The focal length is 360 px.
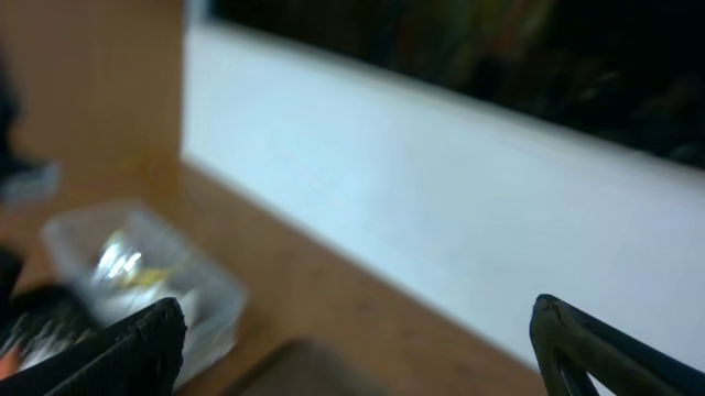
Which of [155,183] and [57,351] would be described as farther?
[155,183]

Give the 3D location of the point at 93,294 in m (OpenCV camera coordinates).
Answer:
(-0.367, 0.140, 0.507)

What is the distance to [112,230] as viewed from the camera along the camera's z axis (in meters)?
0.592

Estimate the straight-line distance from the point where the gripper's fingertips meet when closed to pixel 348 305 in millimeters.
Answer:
575

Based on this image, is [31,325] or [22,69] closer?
[31,325]

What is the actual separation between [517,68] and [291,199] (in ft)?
1.756

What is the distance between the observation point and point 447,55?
599mm

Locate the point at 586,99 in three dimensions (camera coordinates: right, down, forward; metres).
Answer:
(0.336, -0.137, 0.502)

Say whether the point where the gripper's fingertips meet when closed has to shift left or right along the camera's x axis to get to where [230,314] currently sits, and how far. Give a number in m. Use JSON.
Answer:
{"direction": "left", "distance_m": 0.153}

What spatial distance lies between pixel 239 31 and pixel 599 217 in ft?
2.710

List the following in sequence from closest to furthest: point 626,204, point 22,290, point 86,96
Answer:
point 626,204, point 22,290, point 86,96

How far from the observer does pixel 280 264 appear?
27.80 inches

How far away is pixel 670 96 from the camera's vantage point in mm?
452

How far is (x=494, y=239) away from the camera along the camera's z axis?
0.595 metres

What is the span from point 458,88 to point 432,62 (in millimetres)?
67

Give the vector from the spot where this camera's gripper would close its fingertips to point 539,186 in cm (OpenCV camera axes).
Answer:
(28.8, -5.0, 44.5)

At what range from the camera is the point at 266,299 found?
0.614m

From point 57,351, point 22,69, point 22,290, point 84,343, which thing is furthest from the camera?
point 22,69

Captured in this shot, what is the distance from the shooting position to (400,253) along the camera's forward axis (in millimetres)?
706

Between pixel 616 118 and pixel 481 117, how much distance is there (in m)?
0.177

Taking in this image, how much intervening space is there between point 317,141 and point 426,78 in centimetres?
25.9

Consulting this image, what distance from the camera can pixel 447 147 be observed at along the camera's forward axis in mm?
606

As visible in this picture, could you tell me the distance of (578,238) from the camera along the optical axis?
52.4 centimetres

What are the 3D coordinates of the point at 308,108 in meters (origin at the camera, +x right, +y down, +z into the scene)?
(-0.085, -0.187, 0.757)

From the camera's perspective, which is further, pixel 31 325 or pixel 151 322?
pixel 31 325

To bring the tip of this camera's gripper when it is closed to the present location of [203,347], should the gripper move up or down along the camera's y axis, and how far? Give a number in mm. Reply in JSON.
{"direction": "down", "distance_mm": 152}

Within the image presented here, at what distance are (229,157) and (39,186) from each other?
0.674 meters
